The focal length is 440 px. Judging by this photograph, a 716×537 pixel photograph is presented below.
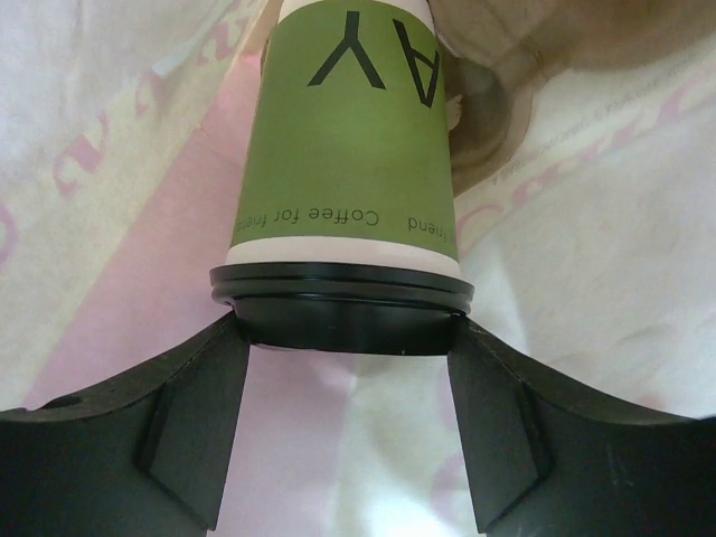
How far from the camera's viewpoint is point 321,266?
0.362 feet

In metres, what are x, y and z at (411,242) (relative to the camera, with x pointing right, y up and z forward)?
(0.015, 0.007, 0.121)

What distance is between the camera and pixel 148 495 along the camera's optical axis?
0.074 m

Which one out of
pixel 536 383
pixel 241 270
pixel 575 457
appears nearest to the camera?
pixel 575 457

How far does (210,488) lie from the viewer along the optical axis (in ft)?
0.346

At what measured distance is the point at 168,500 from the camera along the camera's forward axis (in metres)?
0.082

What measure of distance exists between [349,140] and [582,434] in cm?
9.3

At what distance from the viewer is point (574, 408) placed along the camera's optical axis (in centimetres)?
6.8

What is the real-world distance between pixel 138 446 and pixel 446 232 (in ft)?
0.325

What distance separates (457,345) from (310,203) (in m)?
0.059

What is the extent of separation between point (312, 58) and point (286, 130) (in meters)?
0.025

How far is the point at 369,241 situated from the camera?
0.117 m

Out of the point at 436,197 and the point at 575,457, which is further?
the point at 436,197

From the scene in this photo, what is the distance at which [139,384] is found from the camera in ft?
0.273

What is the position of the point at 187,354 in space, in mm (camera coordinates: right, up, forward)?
(-39, -20, 100)

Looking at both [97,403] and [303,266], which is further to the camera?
[303,266]

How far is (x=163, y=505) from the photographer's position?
0.080 meters
